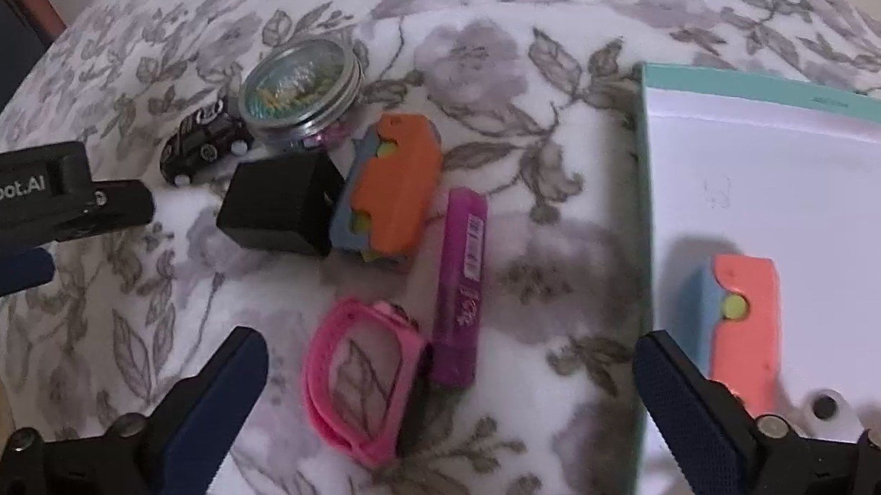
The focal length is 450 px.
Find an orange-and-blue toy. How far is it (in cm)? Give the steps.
Location: (390, 195)
Opposite edges: (348, 174), (433, 201)
Apparent size = √((433 - 348)² + (201 - 174)²) = 89 px
Real size ≈ 4.0 cm
Distance = focal length · real size / apparent size = 450 · 4.0 / 89 = 20.2 cm
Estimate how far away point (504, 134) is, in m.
0.213
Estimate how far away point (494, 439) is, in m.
0.147
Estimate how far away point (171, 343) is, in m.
0.188
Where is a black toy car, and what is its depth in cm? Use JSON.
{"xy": [205, 138], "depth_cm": 22.8}
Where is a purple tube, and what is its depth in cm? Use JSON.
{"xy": [461, 286], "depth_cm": 16.5}
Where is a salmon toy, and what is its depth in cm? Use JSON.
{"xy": [743, 328], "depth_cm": 12.7}
